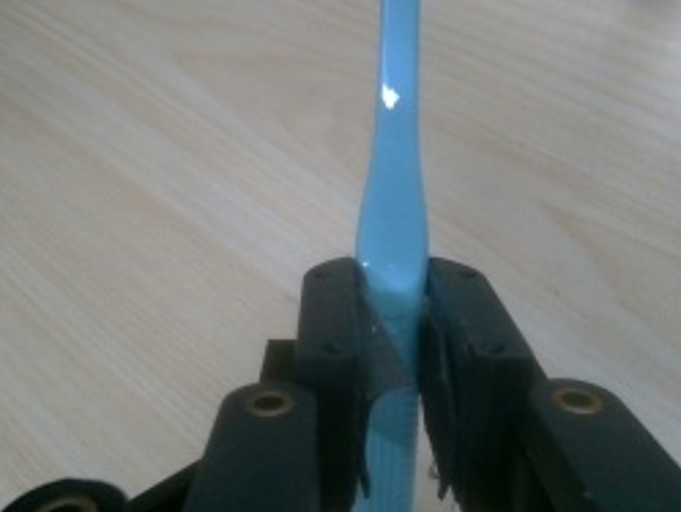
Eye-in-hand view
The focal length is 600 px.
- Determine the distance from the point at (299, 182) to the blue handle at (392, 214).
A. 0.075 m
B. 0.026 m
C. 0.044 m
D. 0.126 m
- D. 0.126 m
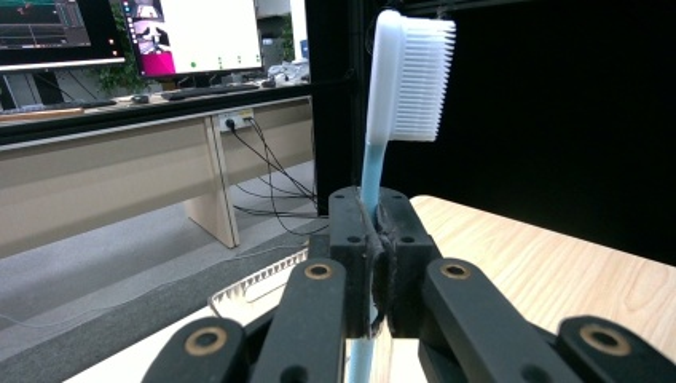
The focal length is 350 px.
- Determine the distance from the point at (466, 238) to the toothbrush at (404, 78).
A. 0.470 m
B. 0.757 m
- A. 0.470 m
